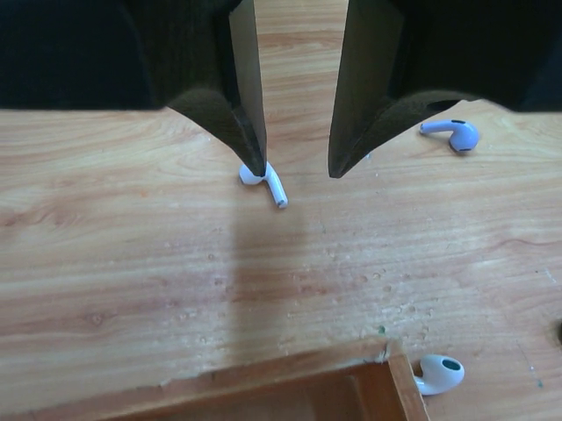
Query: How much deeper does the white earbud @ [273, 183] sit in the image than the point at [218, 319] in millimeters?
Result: 35
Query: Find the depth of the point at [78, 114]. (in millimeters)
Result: 208
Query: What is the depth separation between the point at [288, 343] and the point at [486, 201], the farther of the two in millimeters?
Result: 43
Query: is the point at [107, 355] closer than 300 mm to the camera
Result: Yes.
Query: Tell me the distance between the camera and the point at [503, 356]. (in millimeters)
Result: 146
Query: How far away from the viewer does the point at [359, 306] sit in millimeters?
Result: 155
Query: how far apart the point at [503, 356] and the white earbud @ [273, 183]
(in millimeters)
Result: 133
